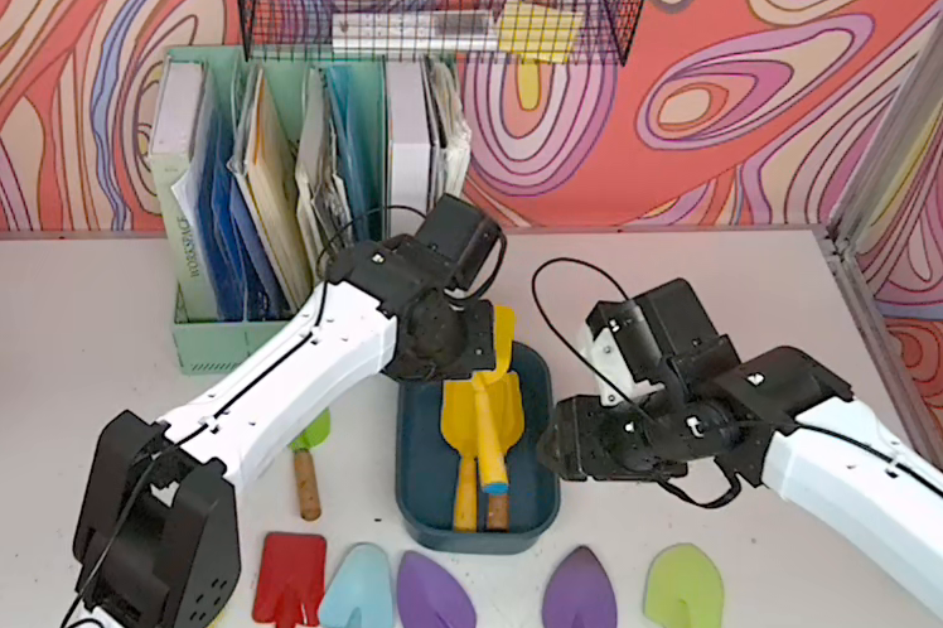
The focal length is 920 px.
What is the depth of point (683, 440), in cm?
62.0
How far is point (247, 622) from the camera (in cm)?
90.0
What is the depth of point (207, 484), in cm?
53.5
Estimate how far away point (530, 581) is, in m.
0.925
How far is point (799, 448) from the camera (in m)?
0.541
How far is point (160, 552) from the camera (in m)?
0.544
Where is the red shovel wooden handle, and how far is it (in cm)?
(289, 574), 92.0 cm
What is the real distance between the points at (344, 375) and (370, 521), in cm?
38.0
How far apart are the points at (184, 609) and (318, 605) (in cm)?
36.8
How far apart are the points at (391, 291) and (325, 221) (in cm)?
32.6
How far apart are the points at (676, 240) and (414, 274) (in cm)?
69.3
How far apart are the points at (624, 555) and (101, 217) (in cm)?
79.2
